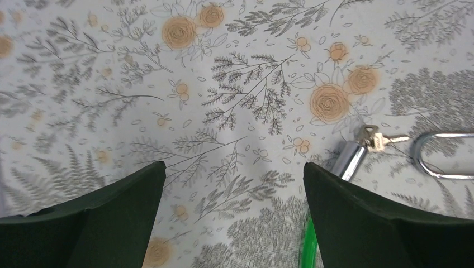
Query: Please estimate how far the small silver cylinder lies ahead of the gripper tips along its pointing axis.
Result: Still 4.7 cm.
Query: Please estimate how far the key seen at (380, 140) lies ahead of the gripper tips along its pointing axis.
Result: Still 6.7 cm.
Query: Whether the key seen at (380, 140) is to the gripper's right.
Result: Yes
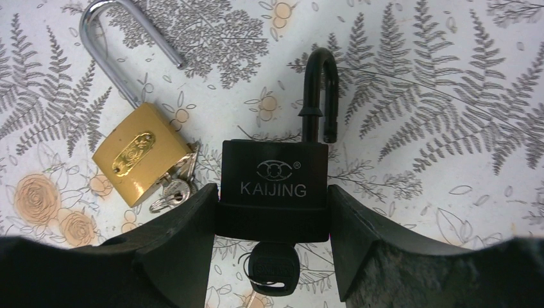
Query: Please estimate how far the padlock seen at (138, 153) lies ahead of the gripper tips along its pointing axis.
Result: Still 3.4 cm.
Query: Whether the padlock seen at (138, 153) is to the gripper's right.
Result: No
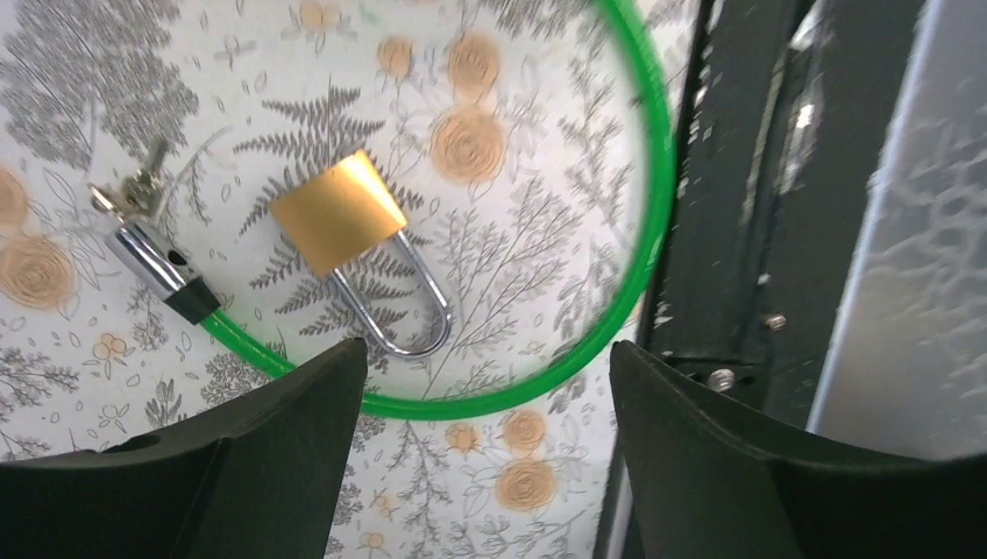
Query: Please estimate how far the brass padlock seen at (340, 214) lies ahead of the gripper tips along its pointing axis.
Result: Still 10.9 cm.
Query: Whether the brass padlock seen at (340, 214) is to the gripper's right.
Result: No
